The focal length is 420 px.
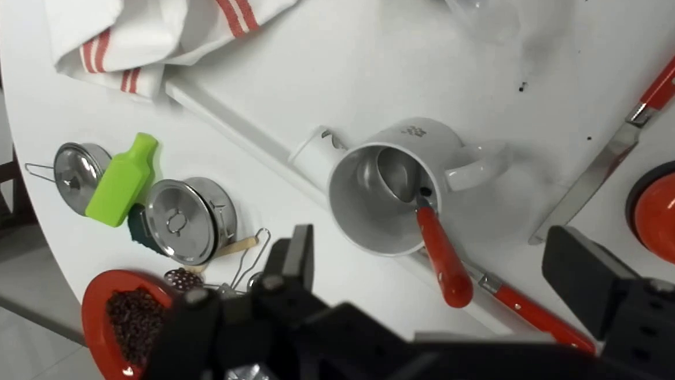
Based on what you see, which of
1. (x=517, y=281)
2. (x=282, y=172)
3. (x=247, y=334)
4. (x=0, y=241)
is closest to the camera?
(x=247, y=334)

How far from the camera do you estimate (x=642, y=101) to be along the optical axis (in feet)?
0.907

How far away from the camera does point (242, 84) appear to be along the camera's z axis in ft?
1.383

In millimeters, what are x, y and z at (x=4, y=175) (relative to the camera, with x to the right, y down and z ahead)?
(-834, -37, 1082)

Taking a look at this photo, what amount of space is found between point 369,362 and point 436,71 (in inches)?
11.67

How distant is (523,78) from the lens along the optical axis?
1.027 feet

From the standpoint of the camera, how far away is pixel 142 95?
1.405ft

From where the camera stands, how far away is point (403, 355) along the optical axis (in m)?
0.083

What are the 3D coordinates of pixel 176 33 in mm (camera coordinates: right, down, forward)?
(-139, -135, 372)

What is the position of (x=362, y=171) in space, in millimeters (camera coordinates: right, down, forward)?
(21, -16, 354)

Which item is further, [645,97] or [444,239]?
[645,97]

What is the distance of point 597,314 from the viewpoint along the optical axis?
127 mm

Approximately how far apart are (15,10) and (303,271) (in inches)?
24.52

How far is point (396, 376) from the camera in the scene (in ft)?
0.250

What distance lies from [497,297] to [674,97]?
19.7cm

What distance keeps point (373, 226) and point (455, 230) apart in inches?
3.47

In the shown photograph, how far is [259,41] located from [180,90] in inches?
3.86

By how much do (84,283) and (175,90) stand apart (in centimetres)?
39.4

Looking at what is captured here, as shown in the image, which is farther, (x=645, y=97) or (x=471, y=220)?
(x=471, y=220)

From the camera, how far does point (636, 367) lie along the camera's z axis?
0.258 feet

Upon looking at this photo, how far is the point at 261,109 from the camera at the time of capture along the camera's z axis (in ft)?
1.381

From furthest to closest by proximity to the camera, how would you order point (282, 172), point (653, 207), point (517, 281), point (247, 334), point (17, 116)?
point (17, 116) > point (282, 172) > point (517, 281) > point (653, 207) > point (247, 334)
